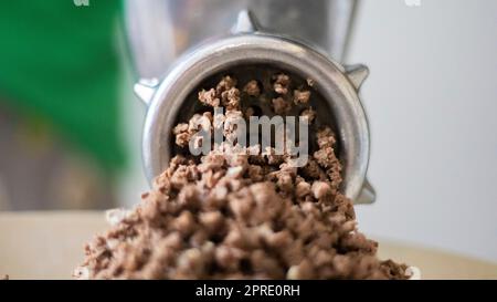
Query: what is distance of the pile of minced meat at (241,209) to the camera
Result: Roughly 11.1 in.
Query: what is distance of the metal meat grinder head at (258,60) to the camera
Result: Roughly 14.0 in.
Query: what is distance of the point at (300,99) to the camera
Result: Roughly 14.0 in.
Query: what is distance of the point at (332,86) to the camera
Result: Roughly 14.0 in.
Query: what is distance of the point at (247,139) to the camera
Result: Roughly 13.8 in.
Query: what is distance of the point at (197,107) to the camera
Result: Roughly 14.2 in.
